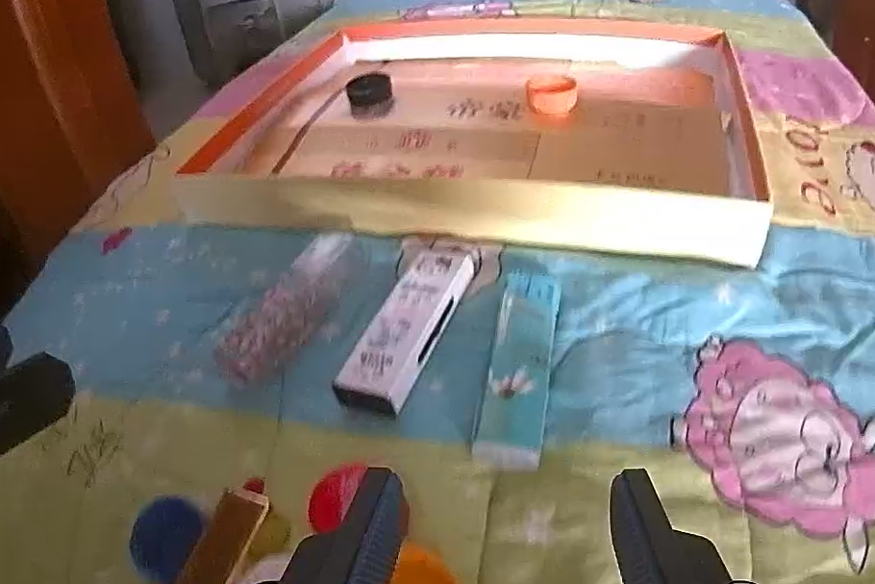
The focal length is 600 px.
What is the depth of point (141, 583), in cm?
16.0
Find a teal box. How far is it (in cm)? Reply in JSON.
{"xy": [509, 437], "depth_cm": 18.1}
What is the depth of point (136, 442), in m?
0.200
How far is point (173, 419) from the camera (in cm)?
20.7
